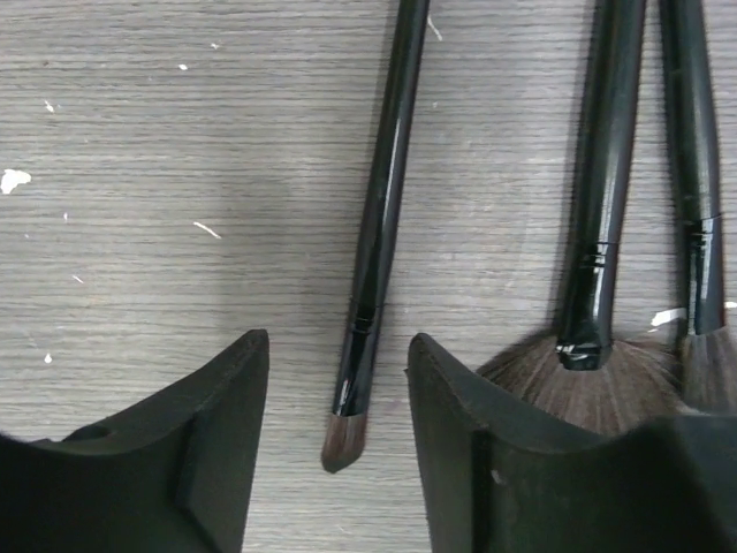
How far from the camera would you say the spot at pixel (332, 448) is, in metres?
0.178 metres
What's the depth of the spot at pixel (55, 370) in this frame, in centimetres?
17.3 centimetres
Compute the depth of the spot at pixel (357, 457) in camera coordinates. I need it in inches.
7.2 inches
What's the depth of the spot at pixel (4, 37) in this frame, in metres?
0.147 metres
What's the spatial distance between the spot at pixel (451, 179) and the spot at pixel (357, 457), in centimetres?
10.6 centimetres
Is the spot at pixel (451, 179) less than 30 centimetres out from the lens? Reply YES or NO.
YES
